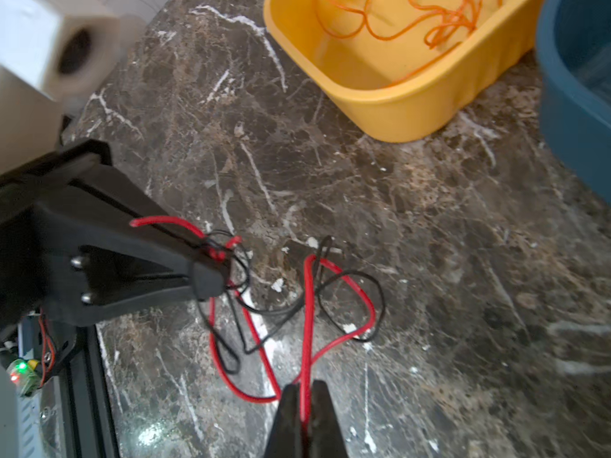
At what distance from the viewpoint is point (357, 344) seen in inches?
7.36

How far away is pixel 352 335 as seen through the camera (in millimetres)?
186

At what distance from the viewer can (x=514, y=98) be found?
184mm

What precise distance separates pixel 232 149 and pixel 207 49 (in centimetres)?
15.0

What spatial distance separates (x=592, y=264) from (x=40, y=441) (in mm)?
452

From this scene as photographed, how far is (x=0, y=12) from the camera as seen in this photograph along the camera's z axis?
88 millimetres

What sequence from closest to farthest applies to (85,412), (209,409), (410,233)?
1. (410,233)
2. (209,409)
3. (85,412)

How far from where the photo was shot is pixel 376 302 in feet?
0.618

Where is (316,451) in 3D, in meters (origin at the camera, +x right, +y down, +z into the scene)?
(0.003, 0.046, 0.066)

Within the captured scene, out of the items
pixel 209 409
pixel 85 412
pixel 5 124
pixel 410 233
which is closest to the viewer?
pixel 5 124

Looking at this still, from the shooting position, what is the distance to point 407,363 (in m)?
0.171

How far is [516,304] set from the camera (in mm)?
156

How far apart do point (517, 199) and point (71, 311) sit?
0.791 ft

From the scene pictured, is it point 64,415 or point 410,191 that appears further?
point 64,415

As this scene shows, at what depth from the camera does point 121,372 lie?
0.896 ft

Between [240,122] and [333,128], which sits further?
[240,122]

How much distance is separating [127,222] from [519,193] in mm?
205

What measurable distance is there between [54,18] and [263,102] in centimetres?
20.5

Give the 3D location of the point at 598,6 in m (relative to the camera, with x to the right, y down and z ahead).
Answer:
(0.141, -0.100, 0.142)

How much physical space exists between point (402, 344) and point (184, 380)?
17.2 centimetres

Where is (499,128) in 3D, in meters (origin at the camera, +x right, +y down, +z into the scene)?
(0.120, -0.058, 0.183)

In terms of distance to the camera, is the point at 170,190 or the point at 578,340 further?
the point at 170,190

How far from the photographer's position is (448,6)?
0.217 m
